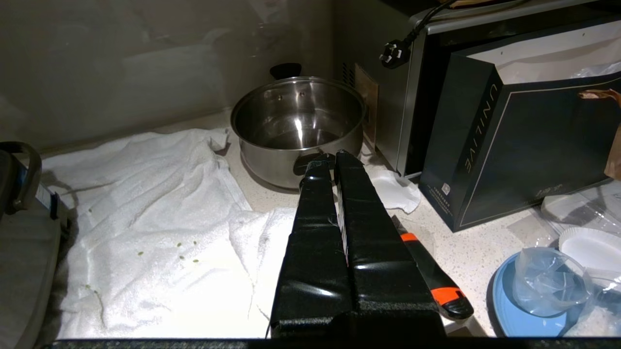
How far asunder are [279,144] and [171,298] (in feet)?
1.183

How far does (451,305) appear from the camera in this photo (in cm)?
39.9

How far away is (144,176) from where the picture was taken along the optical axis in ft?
2.055

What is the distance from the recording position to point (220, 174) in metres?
0.632

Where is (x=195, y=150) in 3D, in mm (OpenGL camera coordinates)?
(-246, 54, -664)

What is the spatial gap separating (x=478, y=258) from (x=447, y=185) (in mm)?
120

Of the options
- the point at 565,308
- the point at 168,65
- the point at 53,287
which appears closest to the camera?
the point at 565,308

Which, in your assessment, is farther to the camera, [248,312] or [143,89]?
[143,89]

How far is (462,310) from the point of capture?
0.394 meters

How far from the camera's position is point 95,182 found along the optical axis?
625mm

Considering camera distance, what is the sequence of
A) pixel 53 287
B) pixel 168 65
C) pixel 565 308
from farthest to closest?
1. pixel 168 65
2. pixel 53 287
3. pixel 565 308

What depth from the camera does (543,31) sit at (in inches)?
16.87

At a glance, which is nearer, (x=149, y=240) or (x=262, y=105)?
(x=149, y=240)

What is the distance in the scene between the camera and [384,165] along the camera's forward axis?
62.8 cm

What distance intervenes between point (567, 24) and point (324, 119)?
0.425m

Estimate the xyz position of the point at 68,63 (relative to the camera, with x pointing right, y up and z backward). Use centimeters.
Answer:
(-47.1, 21.8, -59.9)

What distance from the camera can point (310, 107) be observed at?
0.690 metres

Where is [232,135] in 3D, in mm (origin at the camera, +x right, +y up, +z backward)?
(-179, 92, -712)

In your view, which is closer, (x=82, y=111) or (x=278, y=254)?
(x=278, y=254)

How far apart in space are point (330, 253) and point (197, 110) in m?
0.745

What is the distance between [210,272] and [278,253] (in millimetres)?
134

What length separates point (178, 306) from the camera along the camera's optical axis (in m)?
0.436

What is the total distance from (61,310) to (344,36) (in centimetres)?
68.5
